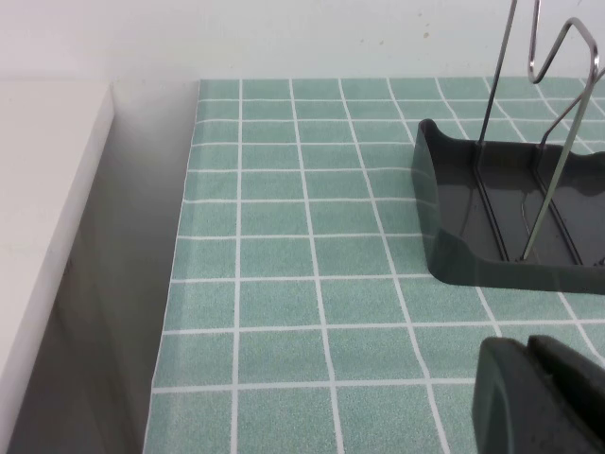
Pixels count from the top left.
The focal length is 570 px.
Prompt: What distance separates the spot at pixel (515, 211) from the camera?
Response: 456 millimeters.

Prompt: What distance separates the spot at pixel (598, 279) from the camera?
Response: 363 millimeters.

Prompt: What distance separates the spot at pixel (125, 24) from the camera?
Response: 568 millimeters.

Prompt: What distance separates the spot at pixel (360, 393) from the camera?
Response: 301 millimeters.

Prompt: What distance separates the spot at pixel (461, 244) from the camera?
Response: 359 millimeters.

